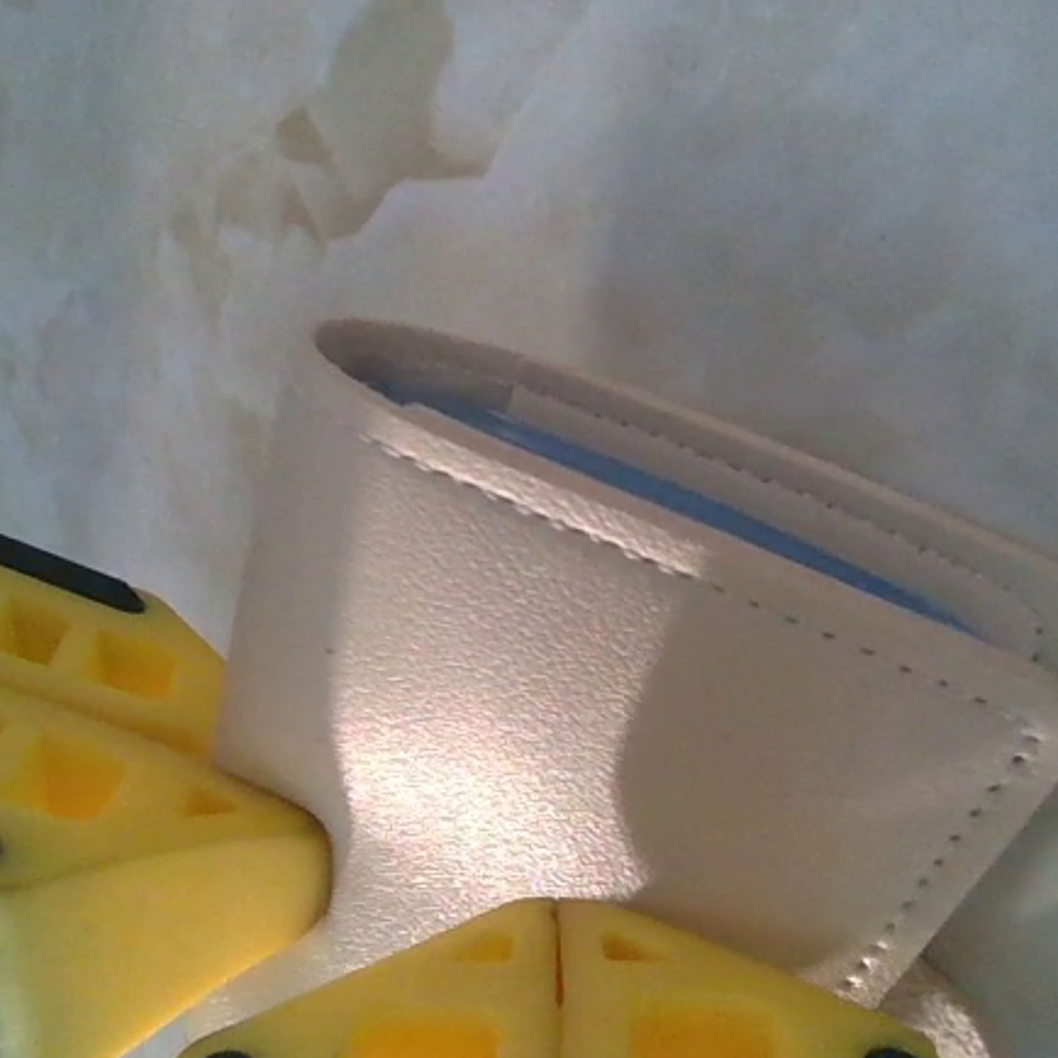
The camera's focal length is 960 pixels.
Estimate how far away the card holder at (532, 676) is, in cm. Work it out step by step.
Physical size: about 7.8 cm
Edge pixels: (237, 626), (1054, 783)
Size in pixels = sqrt((1054 - 237)^2 + (783 - 626)^2) = 832 px
Distance from the camera = focal length * physical size / size in pixels = 960 * 7.8 / 832 = 9.0 cm
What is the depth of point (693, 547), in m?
0.075
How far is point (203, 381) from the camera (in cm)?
17.1
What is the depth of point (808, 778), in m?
0.079
